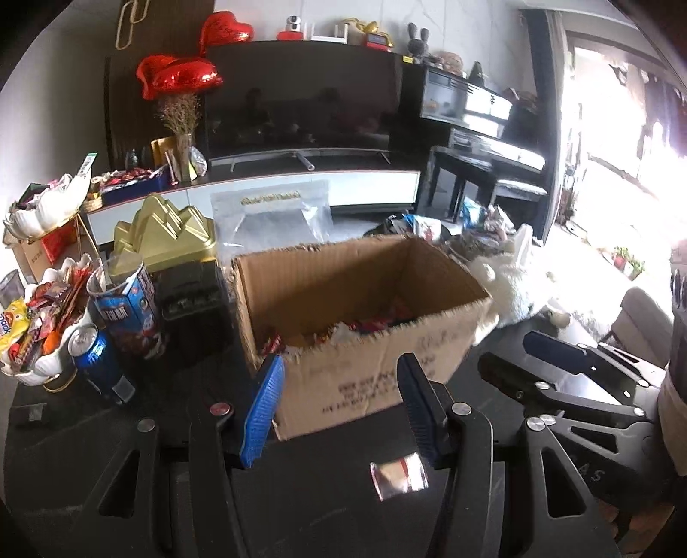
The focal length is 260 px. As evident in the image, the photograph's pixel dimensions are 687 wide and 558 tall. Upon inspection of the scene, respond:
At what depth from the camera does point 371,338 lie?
0.620 feet

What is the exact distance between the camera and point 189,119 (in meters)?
1.015

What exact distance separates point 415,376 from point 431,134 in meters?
1.609

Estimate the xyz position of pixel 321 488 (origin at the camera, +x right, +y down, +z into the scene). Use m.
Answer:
(-0.020, 0.205, 0.218)

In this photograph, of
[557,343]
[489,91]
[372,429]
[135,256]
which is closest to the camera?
[557,343]

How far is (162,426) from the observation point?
0.209 ft

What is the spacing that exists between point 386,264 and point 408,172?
1.294 metres

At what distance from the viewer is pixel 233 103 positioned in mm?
1092

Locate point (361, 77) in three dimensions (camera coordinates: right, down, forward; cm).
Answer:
(12.6, -127.7, 118.5)

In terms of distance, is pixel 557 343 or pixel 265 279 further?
pixel 265 279

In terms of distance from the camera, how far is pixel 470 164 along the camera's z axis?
153.1cm

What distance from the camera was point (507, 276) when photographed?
0.384 meters

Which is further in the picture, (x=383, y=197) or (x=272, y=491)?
(x=383, y=197)

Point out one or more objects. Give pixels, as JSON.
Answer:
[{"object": "window", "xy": [623, 142]}]

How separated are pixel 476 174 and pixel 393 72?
883 mm

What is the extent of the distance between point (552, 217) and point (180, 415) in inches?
98.17

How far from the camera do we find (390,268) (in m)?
0.354

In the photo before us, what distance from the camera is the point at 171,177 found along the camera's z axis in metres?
1.077
